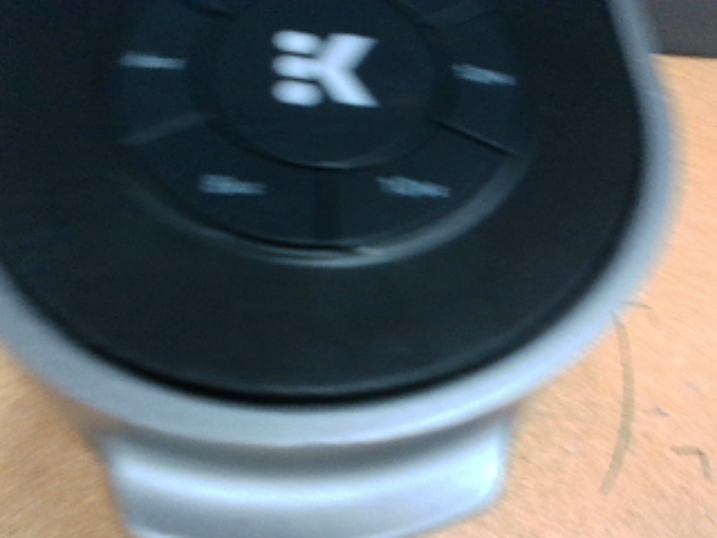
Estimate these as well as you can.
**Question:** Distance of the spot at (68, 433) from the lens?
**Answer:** 37.5 centimeters

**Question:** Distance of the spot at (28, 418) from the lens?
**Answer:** 37.5 centimeters

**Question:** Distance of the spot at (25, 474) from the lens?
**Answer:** 36.2 centimeters

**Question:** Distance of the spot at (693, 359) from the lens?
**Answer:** 44.9 centimeters

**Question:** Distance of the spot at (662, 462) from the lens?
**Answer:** 41.3 centimeters

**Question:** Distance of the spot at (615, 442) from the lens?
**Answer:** 41.5 centimeters

